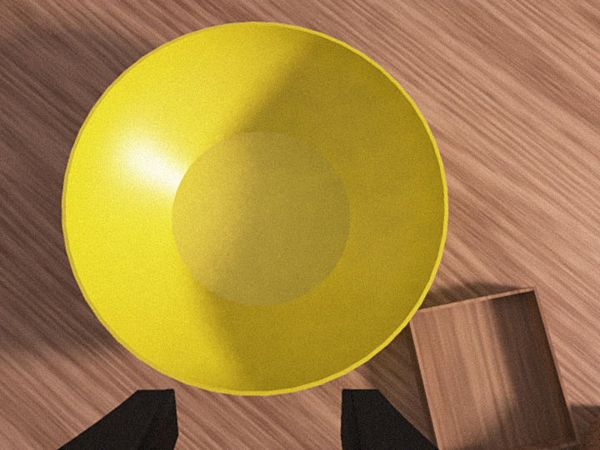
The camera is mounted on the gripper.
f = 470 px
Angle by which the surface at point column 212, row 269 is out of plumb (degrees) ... 90°
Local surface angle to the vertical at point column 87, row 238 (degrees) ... 29°
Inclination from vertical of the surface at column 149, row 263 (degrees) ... 46°
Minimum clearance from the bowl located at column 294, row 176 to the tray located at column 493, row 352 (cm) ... 2.1 centimeters
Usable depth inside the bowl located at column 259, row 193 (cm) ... 4.4 centimeters
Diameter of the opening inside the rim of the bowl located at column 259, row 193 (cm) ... 16.5 centimeters
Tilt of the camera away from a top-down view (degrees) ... 12°
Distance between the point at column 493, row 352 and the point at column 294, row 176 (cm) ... 13.9 centimeters
